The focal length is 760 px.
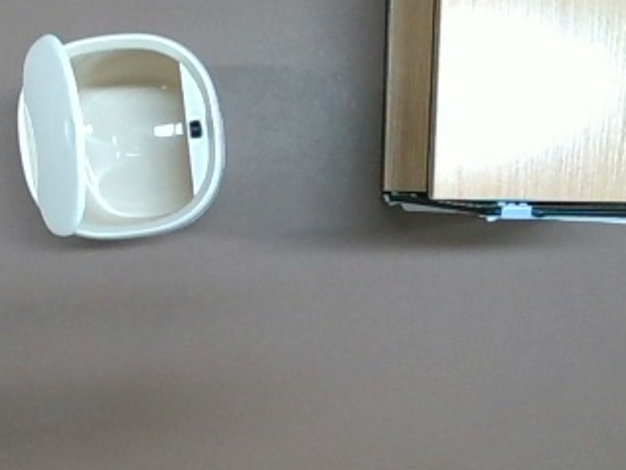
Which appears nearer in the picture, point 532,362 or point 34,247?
point 34,247

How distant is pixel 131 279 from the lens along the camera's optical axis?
0.626 meters

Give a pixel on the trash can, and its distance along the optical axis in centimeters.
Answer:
(119, 135), 61.0 centimeters

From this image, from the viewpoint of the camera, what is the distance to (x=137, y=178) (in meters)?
0.615

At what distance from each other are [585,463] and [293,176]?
1.181 ft

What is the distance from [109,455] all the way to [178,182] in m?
0.243

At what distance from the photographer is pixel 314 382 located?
65.1cm

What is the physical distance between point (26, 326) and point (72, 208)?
24.4 cm

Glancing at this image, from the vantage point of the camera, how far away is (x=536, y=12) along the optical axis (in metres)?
0.480

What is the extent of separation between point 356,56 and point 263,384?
0.929 feet

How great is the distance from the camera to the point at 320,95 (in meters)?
0.629

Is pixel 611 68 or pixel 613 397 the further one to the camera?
pixel 613 397

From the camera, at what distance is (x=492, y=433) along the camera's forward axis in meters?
0.672

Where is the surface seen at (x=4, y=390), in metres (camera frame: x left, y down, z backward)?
(0.263, 0.132, -0.622)

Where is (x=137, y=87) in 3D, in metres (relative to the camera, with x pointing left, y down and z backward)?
(0.141, -0.118, -0.604)

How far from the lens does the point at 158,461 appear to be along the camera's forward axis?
64.2 centimetres

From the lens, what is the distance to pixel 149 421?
63.8cm
